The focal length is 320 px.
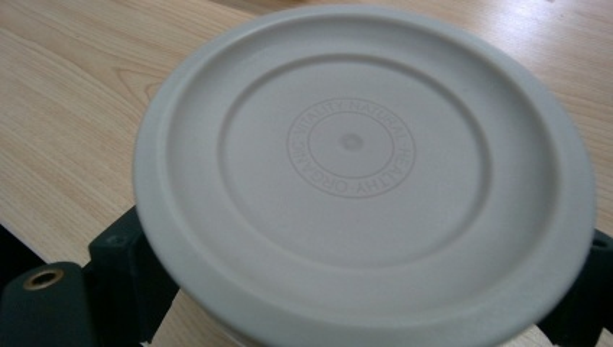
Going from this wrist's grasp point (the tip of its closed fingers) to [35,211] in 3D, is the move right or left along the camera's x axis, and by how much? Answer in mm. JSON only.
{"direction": "left", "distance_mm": 134}

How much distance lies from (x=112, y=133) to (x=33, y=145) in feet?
0.13

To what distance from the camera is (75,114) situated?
17.9 cm

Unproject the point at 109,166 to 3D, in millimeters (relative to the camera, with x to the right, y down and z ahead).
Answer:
(-99, -3, 158)

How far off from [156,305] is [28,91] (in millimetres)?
192

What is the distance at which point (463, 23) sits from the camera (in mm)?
228

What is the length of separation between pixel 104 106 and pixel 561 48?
29.6cm

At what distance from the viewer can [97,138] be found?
16.9cm

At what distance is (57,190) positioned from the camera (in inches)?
5.92

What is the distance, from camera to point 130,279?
67mm

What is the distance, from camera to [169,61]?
0.20 m

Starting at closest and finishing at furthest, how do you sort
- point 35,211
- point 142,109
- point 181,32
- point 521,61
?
point 35,211
point 142,109
point 521,61
point 181,32

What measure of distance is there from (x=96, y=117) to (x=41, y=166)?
0.04 metres

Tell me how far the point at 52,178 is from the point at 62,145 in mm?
21

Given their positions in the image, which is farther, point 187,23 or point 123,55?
point 187,23

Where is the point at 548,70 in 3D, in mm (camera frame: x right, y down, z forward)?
(154, -66, 198)

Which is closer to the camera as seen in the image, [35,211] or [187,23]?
[35,211]

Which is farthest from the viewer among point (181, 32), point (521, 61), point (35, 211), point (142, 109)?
point (181, 32)

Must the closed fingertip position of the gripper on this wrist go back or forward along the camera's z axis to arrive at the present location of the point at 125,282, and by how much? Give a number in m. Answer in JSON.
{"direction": "back", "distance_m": 0.045}

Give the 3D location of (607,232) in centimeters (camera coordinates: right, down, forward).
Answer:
(13.2, 2.6, 13.6)

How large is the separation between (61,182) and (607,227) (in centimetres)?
25.4

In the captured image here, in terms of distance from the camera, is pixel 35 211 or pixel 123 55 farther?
pixel 123 55

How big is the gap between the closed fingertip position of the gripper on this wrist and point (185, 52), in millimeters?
159

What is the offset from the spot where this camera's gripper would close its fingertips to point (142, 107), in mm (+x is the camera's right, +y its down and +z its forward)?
(-103, -44, 69)

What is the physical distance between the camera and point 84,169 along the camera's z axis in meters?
0.16

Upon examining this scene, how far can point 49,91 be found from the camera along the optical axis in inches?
7.46

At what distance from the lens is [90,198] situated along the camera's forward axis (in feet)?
0.48
